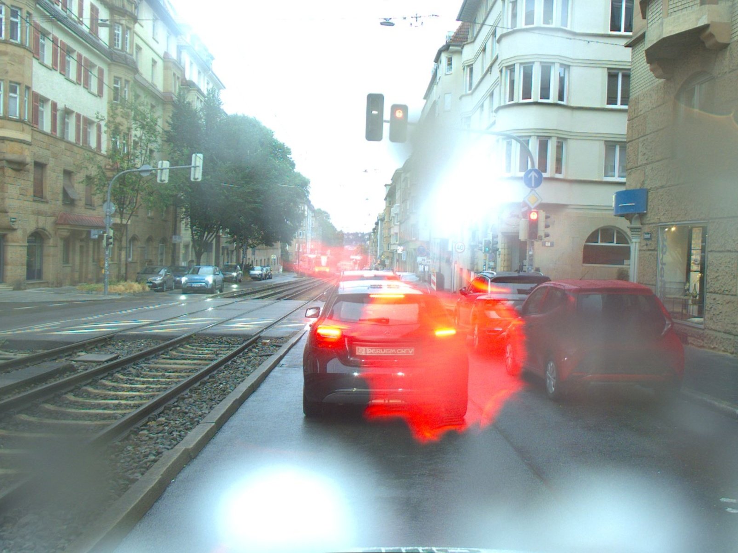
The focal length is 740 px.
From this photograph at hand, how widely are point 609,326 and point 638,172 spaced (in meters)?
10.8

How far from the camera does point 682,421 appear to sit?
800cm

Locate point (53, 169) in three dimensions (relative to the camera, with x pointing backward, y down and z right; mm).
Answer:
(-39012, -5326, -16405)

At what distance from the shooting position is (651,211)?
701 inches

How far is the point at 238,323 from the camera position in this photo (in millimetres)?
19930

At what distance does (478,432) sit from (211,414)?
2774mm

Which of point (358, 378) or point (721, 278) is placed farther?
point (721, 278)

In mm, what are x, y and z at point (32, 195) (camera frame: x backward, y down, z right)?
(-36770, -3802, -16467)

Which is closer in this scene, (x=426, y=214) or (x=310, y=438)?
(x=310, y=438)

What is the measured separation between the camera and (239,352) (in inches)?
556

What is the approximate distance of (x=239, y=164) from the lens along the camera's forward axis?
57162 mm

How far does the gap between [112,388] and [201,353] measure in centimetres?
462

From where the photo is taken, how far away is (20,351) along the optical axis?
13.9m

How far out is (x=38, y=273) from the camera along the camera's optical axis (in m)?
38.7

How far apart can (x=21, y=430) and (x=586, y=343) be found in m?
6.37

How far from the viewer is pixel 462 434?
24.4ft

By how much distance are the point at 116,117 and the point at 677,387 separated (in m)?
36.4

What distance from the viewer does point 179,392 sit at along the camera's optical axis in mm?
9317

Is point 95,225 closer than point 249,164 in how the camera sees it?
Yes

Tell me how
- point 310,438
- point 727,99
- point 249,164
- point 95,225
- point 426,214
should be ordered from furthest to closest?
point 426,214, point 249,164, point 95,225, point 727,99, point 310,438

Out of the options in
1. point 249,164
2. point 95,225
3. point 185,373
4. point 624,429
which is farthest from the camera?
point 249,164

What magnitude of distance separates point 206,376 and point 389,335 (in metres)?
4.47

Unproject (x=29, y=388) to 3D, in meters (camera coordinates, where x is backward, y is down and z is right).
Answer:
(-9.76, 1.38, -4.40)
